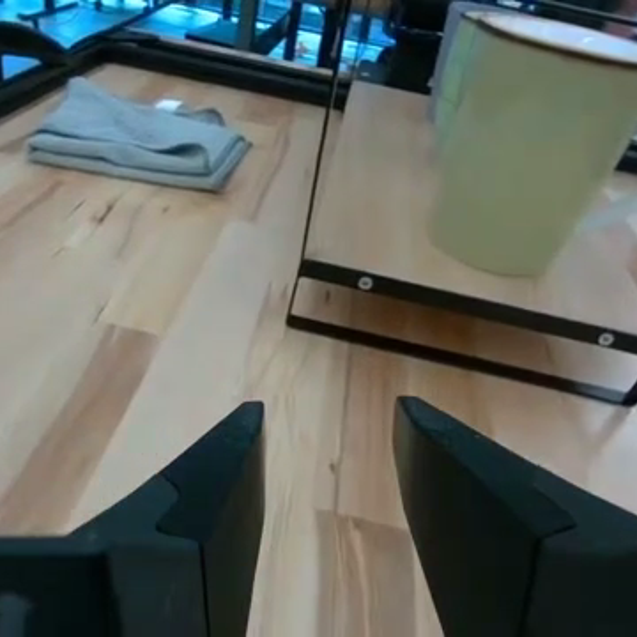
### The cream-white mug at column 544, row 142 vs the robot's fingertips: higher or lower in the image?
higher

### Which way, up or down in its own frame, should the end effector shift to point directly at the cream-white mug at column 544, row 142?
up

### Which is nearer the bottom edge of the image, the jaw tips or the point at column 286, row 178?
the jaw tips

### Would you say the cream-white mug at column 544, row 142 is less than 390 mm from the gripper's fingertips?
yes

